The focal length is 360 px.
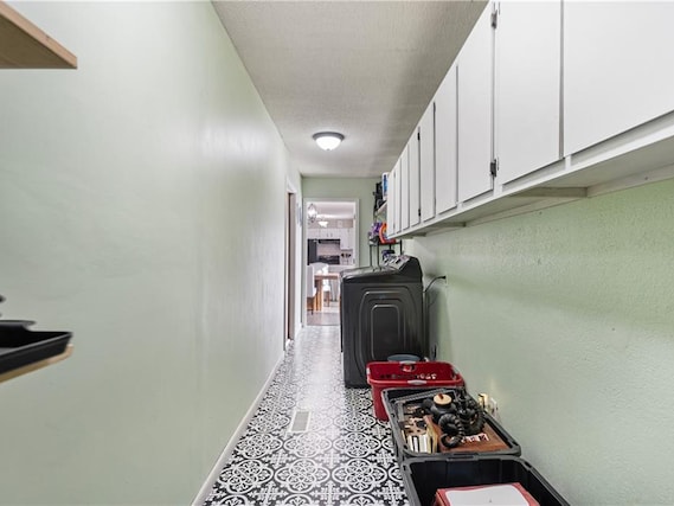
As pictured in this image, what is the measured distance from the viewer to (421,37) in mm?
2014

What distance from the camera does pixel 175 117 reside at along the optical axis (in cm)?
142

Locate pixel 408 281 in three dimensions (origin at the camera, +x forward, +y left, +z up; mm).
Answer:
(2968, -587, -234)

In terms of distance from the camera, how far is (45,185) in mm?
821

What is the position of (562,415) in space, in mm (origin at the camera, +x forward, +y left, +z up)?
(1218, -765, -551)

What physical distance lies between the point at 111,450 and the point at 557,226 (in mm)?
1584

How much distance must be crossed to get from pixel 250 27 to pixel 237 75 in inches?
12.8

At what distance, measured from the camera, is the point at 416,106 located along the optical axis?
2953 millimetres

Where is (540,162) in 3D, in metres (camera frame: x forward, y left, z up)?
(0.90, -0.51, 0.23)

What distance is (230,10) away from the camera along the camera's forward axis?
1816 mm

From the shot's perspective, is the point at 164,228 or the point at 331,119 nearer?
the point at 164,228

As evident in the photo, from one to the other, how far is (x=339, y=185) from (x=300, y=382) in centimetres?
339

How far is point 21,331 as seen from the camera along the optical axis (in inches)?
20.4

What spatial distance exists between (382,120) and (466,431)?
2.61m

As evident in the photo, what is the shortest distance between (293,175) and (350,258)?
7.59 metres

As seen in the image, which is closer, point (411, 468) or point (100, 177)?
point (100, 177)

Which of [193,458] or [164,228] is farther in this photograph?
[193,458]

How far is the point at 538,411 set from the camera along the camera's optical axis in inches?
54.0

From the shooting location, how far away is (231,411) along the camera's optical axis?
2.15m

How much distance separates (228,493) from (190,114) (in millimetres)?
1774

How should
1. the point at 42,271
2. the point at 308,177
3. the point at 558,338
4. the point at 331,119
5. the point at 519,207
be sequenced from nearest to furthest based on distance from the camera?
1. the point at 42,271
2. the point at 558,338
3. the point at 519,207
4. the point at 331,119
5. the point at 308,177

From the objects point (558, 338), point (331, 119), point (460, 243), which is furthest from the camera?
point (331, 119)

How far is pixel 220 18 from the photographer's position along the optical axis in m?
1.88
